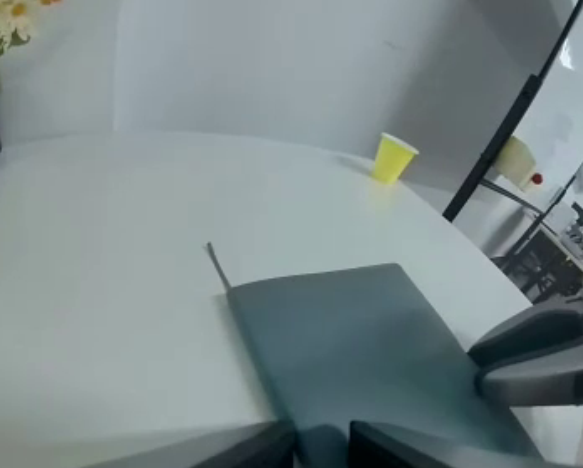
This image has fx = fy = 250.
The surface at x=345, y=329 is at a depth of 13.3 centimeters.
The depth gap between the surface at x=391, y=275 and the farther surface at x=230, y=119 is 41.7 centimeters.
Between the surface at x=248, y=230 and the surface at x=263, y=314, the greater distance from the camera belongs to the surface at x=248, y=230.
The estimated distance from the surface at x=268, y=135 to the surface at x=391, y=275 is 57.2 centimeters.
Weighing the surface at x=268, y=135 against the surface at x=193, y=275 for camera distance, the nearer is the surface at x=193, y=275.
